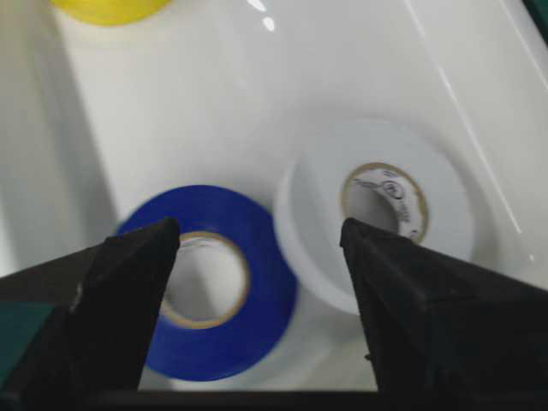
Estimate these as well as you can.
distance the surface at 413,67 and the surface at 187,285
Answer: 5.6 in
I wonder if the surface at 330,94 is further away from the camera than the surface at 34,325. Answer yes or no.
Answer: yes
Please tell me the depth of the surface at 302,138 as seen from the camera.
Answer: 9.7 in
